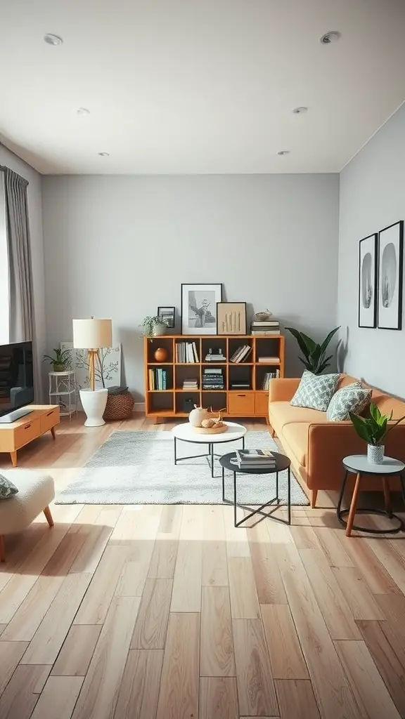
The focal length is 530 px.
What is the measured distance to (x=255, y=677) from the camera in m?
1.77

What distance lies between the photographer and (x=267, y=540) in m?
2.85

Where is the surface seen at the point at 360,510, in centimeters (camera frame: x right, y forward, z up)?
(96, 323, -92)

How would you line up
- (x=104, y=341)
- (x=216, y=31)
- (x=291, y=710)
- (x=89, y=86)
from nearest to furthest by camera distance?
(x=291, y=710) < (x=216, y=31) < (x=89, y=86) < (x=104, y=341)

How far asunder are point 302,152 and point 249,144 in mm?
613

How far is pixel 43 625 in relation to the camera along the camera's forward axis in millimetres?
2074

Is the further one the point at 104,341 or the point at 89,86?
the point at 104,341

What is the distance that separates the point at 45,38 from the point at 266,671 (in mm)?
3368

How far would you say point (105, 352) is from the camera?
249 inches

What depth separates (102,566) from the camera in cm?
257

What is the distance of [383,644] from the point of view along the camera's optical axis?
1.94 meters

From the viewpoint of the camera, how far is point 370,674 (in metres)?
1.78

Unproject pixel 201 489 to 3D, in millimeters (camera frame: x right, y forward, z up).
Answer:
(-7, 3660, -894)

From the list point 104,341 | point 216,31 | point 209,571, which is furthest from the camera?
point 104,341

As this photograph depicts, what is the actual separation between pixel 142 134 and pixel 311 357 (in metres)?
2.84

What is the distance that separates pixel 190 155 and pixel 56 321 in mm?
2487

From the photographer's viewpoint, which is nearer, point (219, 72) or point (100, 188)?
point (219, 72)

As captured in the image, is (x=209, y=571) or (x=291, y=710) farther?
(x=209, y=571)

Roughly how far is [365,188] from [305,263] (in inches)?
51.4

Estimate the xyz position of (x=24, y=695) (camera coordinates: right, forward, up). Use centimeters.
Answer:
(-56, 169, -107)

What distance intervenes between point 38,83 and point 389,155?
273cm

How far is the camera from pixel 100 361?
627 centimetres

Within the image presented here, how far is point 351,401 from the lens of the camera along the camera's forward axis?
12.3 ft
